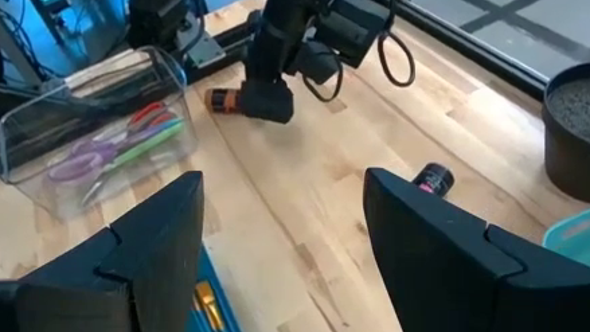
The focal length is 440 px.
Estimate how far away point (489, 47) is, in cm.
59.8
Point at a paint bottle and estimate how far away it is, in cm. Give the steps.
Position in the image: (434, 180)
Edges: (422, 170), (449, 190)
Size in pixels = sqrt((449 - 422)^2 + (190 - 170)^2) = 34 px
True size ≈ 3.4 cm
Depth = focal length * true size / size in pixels = 440 * 3.4 / 34 = 44.0 cm
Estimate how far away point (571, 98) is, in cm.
42.0
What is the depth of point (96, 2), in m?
2.641
